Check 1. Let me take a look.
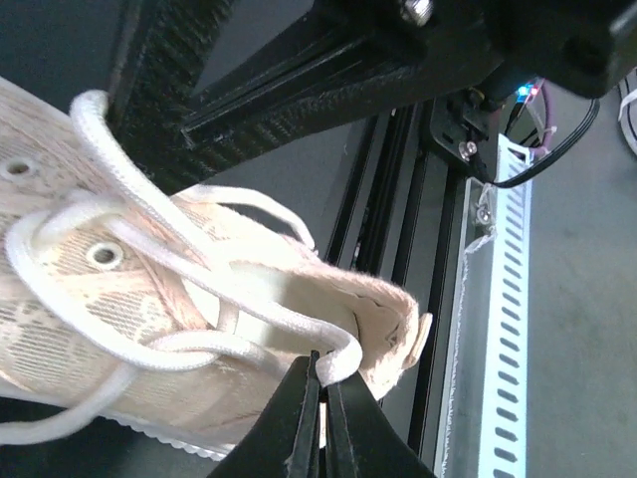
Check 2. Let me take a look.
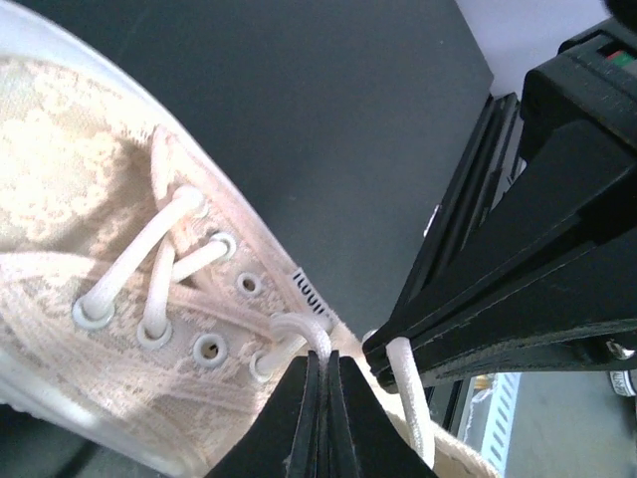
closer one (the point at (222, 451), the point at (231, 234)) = the point at (222, 451)
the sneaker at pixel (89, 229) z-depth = 11.5 cm
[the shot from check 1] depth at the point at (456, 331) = 23.4 cm
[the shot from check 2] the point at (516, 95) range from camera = 56.3 cm
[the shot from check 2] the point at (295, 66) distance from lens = 24.8 cm
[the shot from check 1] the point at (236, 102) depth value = 7.9 cm
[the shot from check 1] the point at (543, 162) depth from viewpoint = 24.3 cm
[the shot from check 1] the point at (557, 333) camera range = 28.5 cm
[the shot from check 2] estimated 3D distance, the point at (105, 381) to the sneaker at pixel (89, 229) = 4.6 cm
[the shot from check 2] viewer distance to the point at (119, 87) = 11.4 cm
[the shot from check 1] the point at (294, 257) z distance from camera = 12.2 cm
